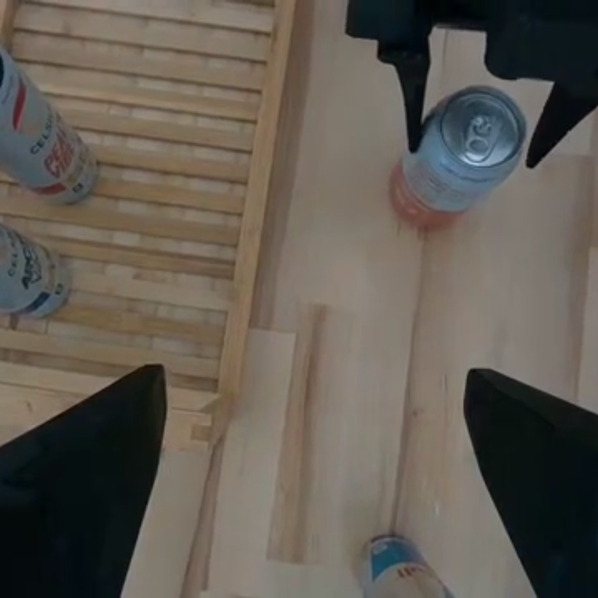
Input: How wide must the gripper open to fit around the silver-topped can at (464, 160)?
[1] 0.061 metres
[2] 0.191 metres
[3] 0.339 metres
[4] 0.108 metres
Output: [1]
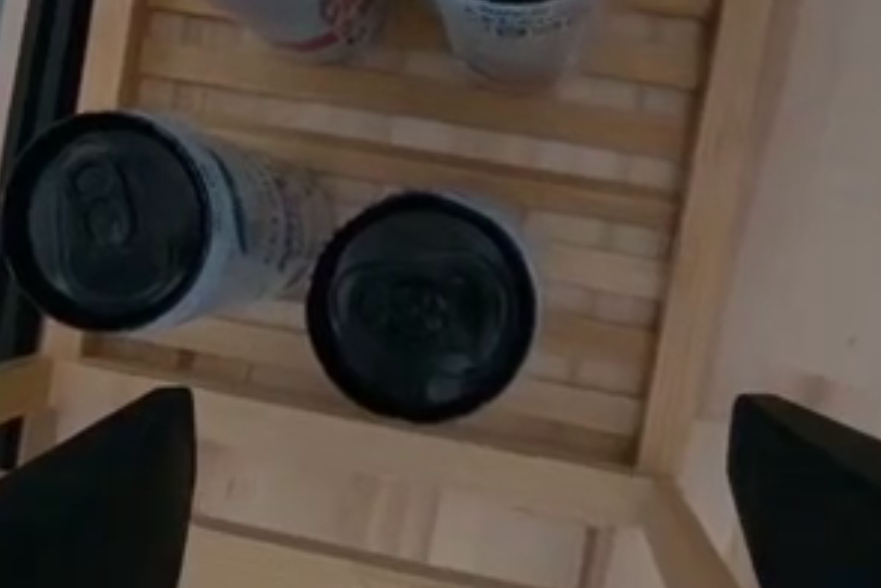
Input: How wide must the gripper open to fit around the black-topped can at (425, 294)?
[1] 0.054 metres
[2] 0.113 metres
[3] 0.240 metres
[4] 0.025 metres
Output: [1]
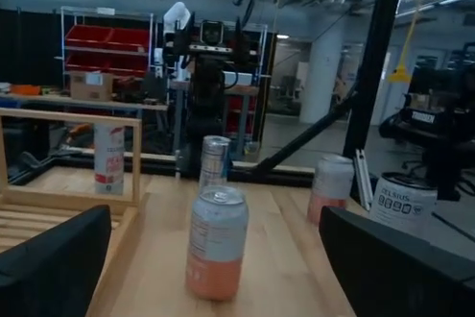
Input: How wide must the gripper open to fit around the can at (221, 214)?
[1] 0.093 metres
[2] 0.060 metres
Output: [2]
